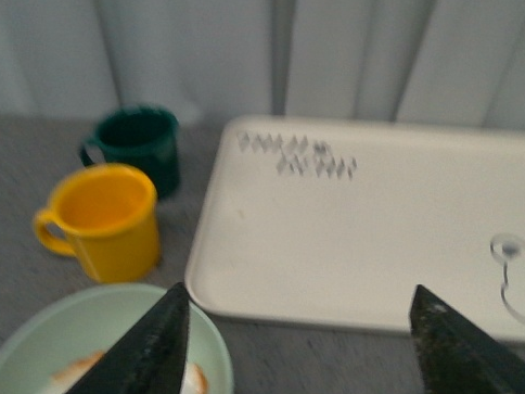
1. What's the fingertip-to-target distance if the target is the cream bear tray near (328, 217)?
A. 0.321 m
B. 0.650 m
A
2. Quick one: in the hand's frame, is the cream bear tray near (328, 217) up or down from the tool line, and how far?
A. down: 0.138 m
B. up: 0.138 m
A
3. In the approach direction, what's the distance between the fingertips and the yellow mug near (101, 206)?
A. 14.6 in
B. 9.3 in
B
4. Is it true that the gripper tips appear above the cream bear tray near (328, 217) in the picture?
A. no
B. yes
A
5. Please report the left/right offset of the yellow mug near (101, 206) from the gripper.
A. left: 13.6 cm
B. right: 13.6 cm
A
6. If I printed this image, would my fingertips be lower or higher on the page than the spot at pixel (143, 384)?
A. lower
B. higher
B
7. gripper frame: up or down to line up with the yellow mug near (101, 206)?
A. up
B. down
B
